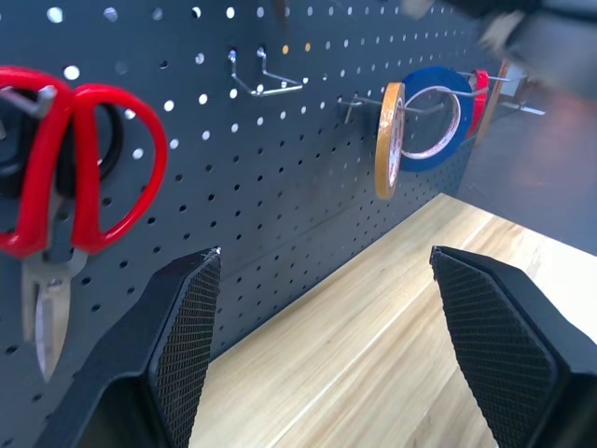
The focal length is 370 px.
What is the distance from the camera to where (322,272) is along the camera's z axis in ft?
1.479

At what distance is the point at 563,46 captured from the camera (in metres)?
0.172

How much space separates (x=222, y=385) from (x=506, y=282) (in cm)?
32.1

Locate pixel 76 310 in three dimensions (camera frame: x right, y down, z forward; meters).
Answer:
(-0.132, 0.051, 0.217)

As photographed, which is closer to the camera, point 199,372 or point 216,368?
point 199,372

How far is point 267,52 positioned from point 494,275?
0.704 feet

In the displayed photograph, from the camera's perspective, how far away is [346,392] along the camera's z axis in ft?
1.130

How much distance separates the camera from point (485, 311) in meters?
0.078

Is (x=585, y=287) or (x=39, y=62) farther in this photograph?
(x=585, y=287)

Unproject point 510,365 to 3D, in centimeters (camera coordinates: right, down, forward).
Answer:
(4.1, 2.7, 7.0)

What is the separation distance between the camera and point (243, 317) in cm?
37.5

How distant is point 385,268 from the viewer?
1.587 ft

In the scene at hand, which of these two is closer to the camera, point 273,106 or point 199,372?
point 199,372

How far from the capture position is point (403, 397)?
1.127 ft

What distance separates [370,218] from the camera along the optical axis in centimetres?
48.0

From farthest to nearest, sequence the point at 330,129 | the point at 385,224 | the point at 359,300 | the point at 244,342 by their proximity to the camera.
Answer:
1. the point at 385,224
2. the point at 359,300
3. the point at 244,342
4. the point at 330,129

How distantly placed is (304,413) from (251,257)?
0.483ft

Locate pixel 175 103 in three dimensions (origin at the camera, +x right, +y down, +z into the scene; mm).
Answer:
(-70, -70, 210)

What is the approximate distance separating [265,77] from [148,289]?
20.8 centimetres

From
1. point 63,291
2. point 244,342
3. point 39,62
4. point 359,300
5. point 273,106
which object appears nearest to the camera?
point 39,62

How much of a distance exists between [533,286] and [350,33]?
0.911 feet

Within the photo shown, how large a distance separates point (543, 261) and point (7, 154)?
600 millimetres

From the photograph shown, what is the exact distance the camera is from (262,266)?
353 millimetres
